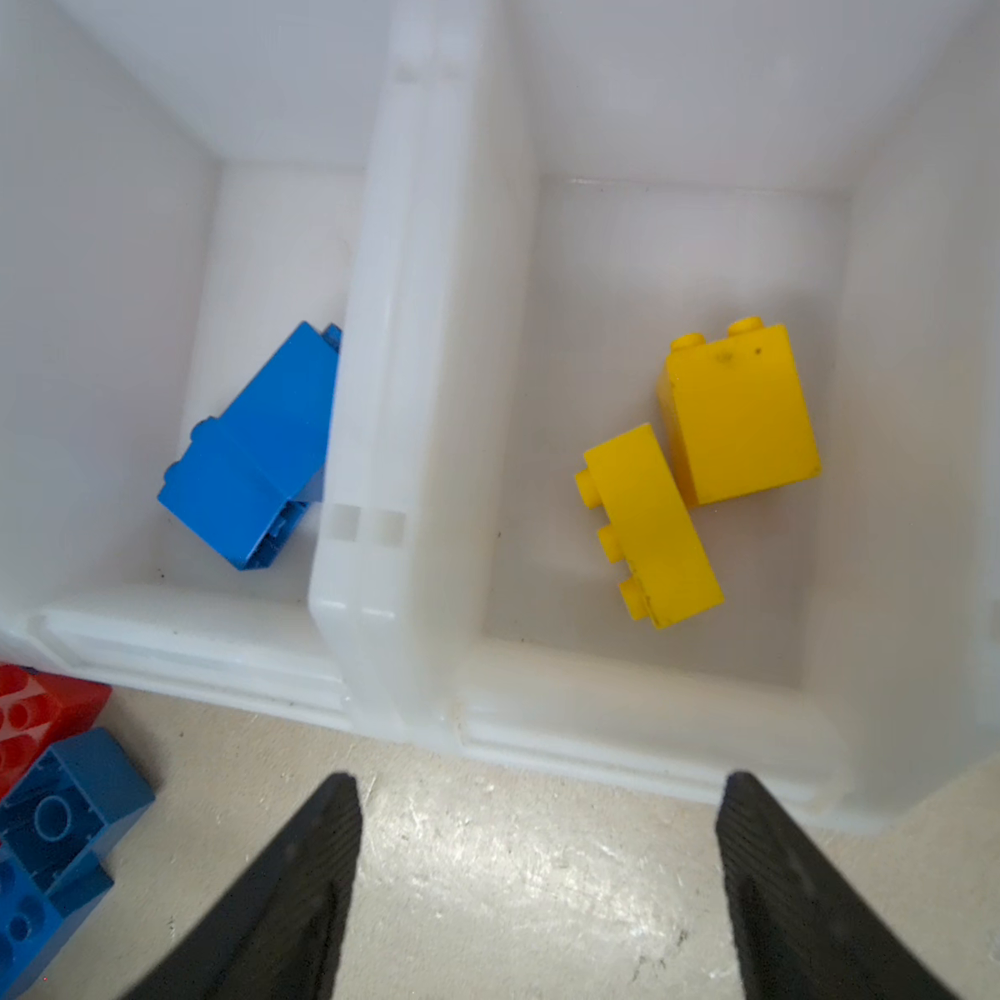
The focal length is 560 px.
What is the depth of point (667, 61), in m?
0.136
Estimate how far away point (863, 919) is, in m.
0.065
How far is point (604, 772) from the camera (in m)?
0.146
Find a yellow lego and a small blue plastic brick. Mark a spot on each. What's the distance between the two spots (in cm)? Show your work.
Yellow lego: at (652, 536), depth ~ 14.8 cm
Small blue plastic brick: at (79, 800), depth ~ 18.4 cm
Difference in the image plane ~ 19.9 cm
Depth difference = 18.4 - 14.8 = 3.6 cm
Total distance = sqrt(difference in the image plane**2 + depth difference**2) = sqrt(19.9**2 + 3.6**2) = 20.2 cm
